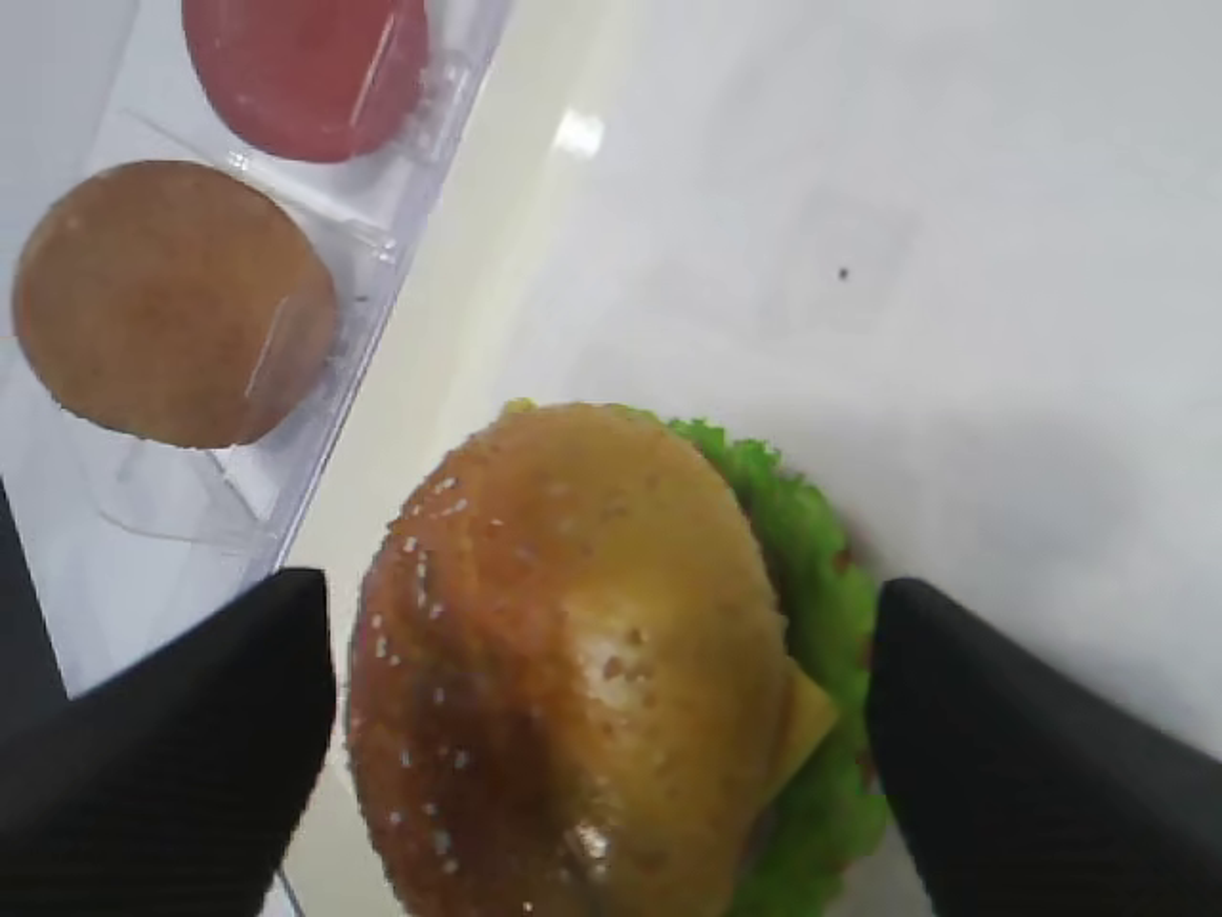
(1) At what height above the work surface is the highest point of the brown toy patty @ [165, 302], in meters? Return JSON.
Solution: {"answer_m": 0.093}
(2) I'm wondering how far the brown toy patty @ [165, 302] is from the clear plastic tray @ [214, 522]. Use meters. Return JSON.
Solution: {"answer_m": 0.122}
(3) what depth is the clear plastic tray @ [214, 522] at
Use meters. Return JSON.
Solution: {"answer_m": 0.389}
